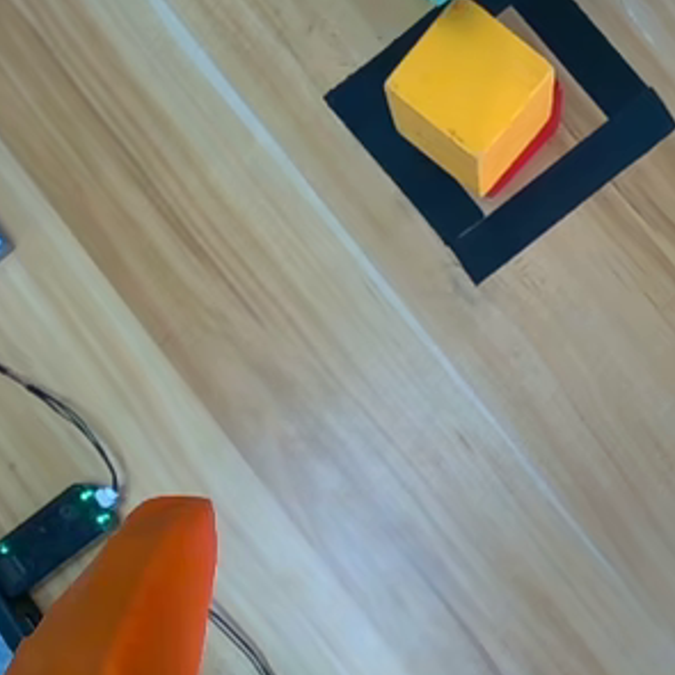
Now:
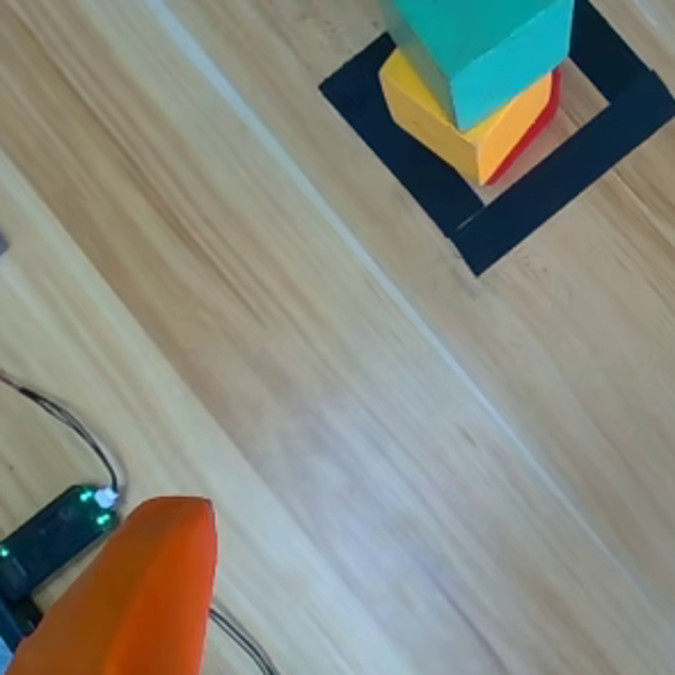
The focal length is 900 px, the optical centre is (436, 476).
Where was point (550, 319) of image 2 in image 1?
[547, 327]
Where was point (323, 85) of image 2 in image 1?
[328, 96]
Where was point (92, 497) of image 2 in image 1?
[93, 496]
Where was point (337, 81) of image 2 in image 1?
[342, 92]
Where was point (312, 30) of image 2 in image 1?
[318, 42]
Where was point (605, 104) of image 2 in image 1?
[604, 119]
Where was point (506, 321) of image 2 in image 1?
[504, 329]
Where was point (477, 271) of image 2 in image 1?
[476, 279]
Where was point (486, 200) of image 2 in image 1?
[486, 211]
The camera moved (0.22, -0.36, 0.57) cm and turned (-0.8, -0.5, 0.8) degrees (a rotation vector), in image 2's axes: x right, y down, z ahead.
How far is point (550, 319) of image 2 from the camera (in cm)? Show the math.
In image 1: (547, 327)
Lens distortion: small
Corrected for the turn = (547, 327) rotated by (0.8, 0.5, -0.8) degrees = (553, 312)
Parallax in y = 312 - 319 = -7 px, too small to triangulate
Estimated depth ~ 35.5 cm
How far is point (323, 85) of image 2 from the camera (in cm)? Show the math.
In image 1: (328, 96)
Lens distortion: small
Corrected for the turn = (328, 96) rotated by (0.8, 0.5, -0.8) degrees = (330, 83)
Parallax in x = 330 - 323 = 7 px, too small to triangulate
Estimated depth ~ 36.2 cm
